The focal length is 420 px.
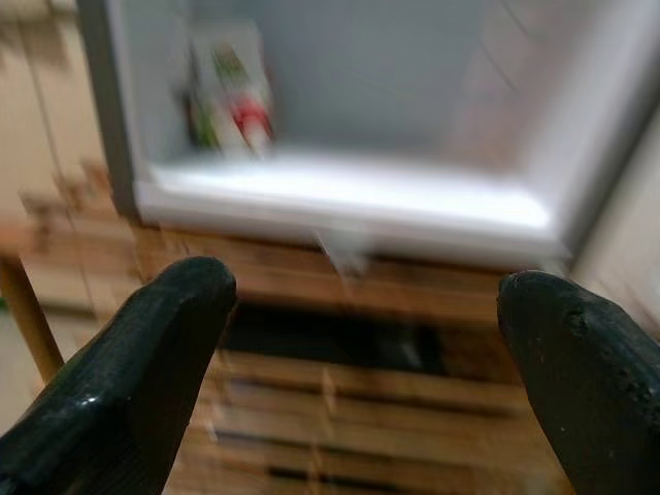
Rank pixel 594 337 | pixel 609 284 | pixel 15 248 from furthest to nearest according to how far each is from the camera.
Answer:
pixel 15 248 → pixel 609 284 → pixel 594 337

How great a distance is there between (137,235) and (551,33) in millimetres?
400

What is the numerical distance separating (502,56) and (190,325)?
45.6cm

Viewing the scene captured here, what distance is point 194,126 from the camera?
17.17 inches

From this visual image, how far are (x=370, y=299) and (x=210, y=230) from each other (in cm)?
14.7

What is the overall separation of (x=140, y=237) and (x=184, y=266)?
0.314 metres

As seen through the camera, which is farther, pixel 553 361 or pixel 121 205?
pixel 121 205

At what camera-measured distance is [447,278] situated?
1.140 ft

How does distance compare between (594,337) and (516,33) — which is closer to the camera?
(594,337)

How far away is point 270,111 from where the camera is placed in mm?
444

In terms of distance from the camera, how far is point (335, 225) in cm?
36.0

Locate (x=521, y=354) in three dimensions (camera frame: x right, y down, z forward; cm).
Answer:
(4.2, 2.4, 9.1)

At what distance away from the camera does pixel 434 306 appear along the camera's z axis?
34.2 cm

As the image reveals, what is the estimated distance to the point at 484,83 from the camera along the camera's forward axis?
1.511ft

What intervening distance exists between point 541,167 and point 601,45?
99 mm

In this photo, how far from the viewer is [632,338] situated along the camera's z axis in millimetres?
65

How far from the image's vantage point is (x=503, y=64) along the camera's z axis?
1.420 feet

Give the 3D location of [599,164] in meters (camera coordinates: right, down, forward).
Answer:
(0.187, -0.054, 0.288)

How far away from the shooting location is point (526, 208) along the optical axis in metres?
0.369

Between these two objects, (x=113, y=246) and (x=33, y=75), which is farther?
(x=33, y=75)

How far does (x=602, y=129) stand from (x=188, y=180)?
340 mm

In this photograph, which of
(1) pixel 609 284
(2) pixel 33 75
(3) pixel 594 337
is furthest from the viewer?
(2) pixel 33 75

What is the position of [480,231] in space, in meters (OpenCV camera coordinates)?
(0.131, -0.010, 0.367)
